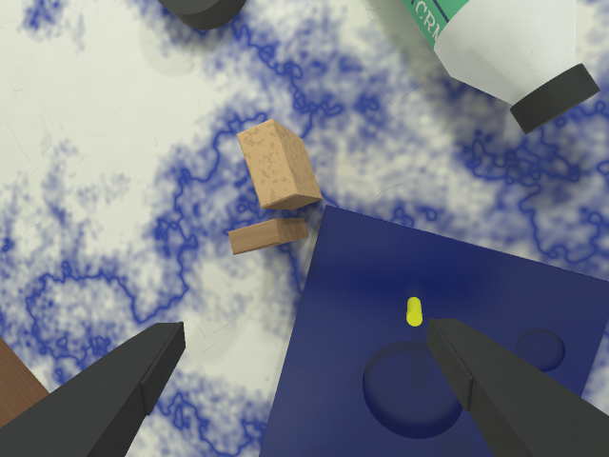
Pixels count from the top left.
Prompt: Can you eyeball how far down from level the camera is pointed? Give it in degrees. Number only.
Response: 75

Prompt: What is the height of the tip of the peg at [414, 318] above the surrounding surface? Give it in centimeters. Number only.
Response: 3.1

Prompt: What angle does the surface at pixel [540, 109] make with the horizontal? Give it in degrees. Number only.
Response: 40

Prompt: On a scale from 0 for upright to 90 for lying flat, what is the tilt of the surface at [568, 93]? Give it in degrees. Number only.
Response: 90

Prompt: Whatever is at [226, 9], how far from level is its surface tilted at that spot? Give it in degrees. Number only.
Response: 90

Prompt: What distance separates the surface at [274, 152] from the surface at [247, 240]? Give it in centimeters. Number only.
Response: 4.1

